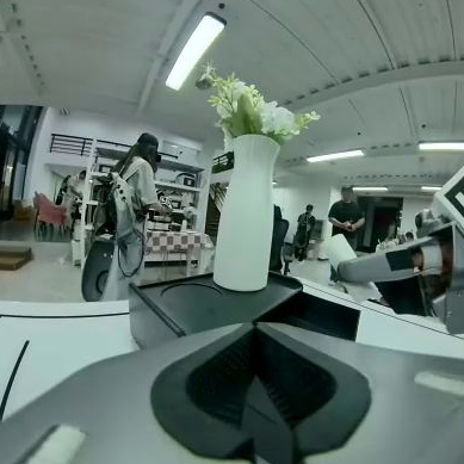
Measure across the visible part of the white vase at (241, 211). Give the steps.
True size ≈ 7.4 cm
Endpoints: (222, 210), (272, 215)
Size in pixels = √((272 − 222)² + (215 − 210)²) = 50 px
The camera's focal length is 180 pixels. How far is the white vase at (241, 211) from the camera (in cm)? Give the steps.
Distance = focal length × true size / size in pixels = 180 × 7.4 / 50 = 26.6 cm
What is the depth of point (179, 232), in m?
1.737
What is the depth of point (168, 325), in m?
0.136
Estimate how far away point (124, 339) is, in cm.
19.6
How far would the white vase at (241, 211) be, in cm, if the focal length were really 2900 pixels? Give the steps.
Distance = focal length × true size / size in pixels = 2900 × 7.4 / 50 = 429.2 cm
